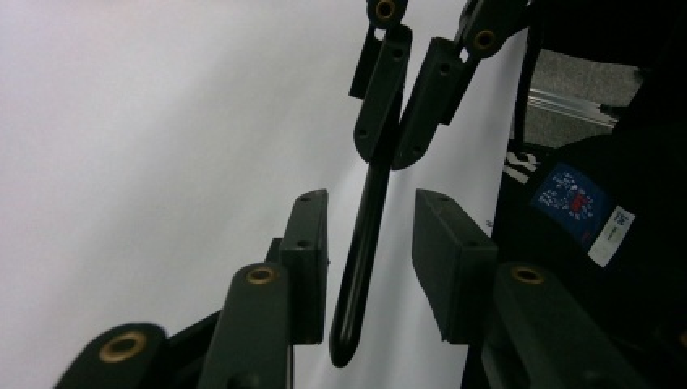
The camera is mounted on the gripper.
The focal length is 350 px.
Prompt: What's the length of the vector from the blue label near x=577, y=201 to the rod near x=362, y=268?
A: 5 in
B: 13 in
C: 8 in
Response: C

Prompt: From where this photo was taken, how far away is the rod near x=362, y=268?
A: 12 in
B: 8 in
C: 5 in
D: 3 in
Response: D

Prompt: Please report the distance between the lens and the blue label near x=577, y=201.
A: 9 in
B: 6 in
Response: A

